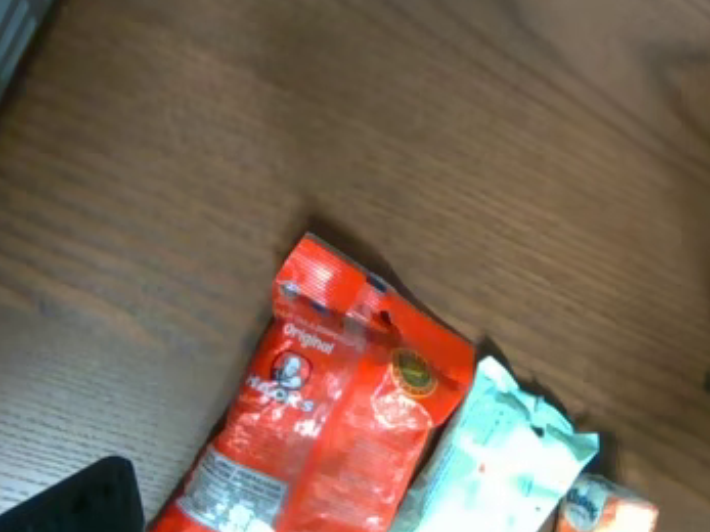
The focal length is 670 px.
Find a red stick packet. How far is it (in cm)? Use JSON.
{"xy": [277, 522], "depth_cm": 29.7}
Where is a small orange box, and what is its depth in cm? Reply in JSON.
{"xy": [608, 516], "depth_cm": 33.4}
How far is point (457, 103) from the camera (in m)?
0.363
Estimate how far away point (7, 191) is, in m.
0.296
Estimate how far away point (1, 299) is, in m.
0.295
